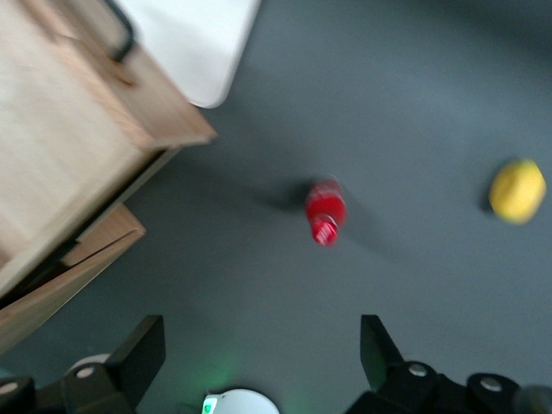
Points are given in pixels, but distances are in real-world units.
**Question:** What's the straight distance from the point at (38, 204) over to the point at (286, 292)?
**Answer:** Around 40.7 cm.

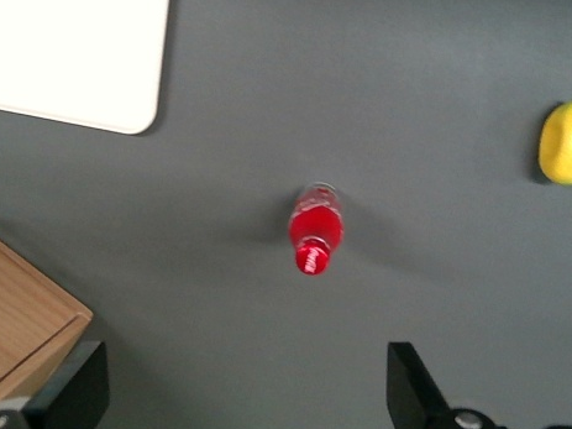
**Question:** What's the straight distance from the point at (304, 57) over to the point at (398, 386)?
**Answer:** Around 45.7 cm.

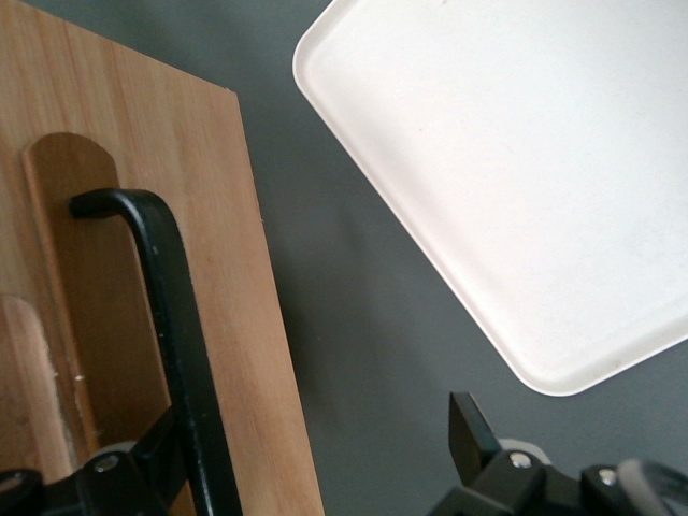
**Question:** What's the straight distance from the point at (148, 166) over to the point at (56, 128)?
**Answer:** Around 3.5 cm.

